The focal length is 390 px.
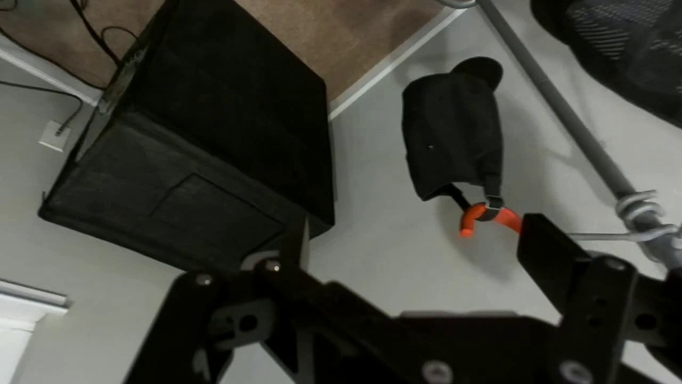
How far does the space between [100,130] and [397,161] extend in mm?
788

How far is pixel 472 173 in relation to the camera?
1.516ft

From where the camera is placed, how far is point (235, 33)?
123.8 cm

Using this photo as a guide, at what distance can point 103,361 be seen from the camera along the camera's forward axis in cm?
111.3

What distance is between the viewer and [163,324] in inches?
3.57

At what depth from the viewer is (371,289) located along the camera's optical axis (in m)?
1.059

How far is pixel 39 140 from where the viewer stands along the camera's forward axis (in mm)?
1317

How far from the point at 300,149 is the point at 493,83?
0.739 meters

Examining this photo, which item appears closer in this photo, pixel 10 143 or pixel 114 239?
pixel 114 239

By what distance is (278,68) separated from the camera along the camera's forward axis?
1.338m

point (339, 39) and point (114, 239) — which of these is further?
point (339, 39)

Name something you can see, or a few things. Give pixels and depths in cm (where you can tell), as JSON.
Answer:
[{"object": "dark mesh cap", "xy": [629, 48]}, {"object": "orange-red hook", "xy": [506, 217], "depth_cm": 46.4}, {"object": "black cap", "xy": [453, 127], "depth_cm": 48.0}]

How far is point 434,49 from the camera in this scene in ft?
4.321

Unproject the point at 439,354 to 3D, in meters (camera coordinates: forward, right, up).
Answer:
(0.073, 0.018, -0.030)

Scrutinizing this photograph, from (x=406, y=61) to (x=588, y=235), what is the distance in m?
1.049

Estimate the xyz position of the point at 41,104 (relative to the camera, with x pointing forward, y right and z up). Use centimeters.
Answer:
(138.4, -106.9, 31.4)

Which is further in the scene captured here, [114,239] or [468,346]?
[114,239]

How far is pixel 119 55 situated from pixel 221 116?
786mm
